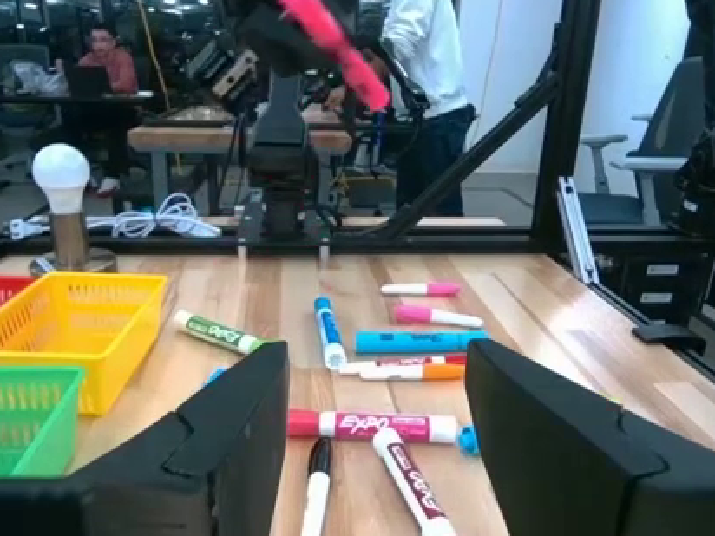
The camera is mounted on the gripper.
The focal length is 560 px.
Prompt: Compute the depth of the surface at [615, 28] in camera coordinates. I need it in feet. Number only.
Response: 12.5

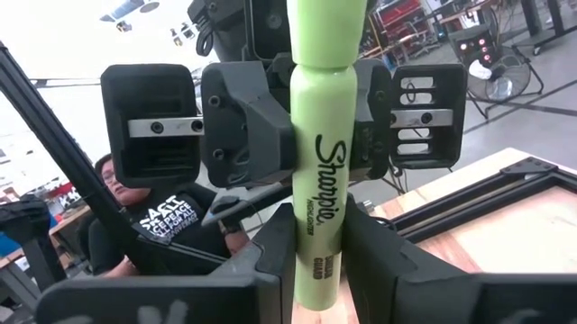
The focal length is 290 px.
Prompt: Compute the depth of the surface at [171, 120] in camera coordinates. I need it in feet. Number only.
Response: 0.5

